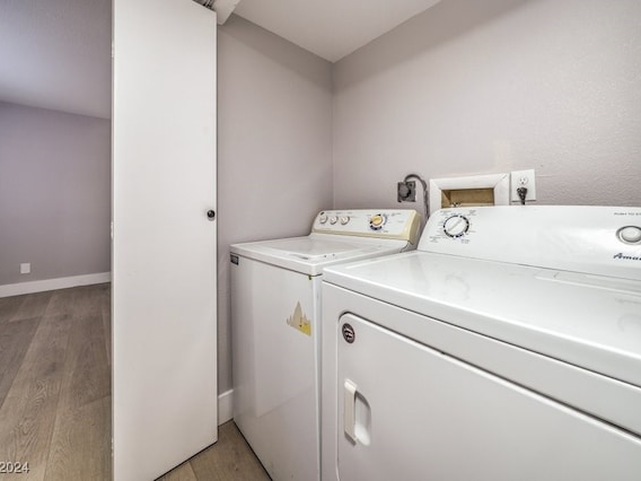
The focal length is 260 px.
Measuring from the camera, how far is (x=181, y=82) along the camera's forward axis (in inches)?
45.7

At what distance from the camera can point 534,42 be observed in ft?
3.41

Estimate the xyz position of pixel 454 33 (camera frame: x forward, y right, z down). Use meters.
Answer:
(1.27, 0.65, -1.00)

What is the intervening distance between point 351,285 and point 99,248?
492cm

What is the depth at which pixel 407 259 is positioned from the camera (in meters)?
0.99

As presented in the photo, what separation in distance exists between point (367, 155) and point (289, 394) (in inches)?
55.3

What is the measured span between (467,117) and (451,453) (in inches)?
51.8

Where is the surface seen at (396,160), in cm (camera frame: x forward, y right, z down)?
(155, 45, -47)

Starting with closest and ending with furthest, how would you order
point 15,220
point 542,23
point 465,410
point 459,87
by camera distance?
1. point 465,410
2. point 542,23
3. point 459,87
4. point 15,220

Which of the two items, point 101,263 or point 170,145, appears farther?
point 101,263

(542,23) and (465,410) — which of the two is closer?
(465,410)

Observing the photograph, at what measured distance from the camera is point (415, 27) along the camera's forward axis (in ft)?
4.64

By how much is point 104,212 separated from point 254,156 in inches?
158

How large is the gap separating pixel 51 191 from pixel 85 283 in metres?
1.39

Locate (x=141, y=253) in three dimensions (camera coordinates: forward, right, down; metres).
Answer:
(1.09, -0.72, 0.05)

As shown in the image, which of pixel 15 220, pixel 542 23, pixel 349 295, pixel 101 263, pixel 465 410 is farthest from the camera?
pixel 101 263

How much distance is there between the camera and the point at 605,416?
0.36 m

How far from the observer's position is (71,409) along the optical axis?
150cm

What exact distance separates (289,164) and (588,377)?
5.18ft

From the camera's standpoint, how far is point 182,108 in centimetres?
117

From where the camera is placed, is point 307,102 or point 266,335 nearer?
point 266,335

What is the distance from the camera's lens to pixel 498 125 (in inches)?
45.3

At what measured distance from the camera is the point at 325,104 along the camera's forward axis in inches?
74.3
